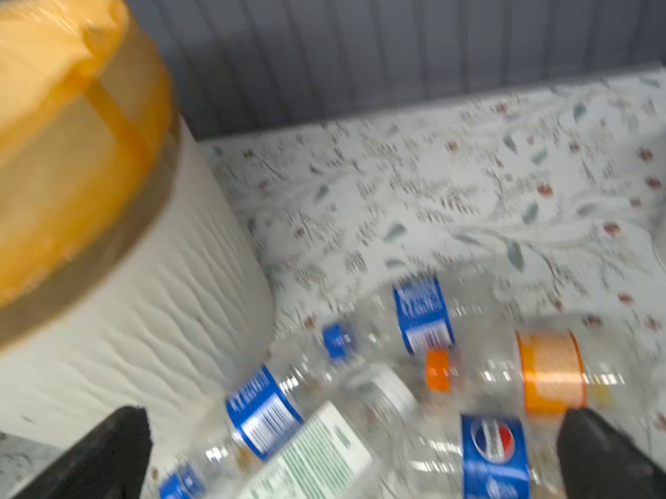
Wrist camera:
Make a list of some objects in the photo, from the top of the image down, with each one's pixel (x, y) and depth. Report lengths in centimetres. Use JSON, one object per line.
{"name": "clear plastic bottle", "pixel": [415, 316], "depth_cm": 35.1}
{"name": "clear plastic bottle", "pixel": [551, 366], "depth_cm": 29.9}

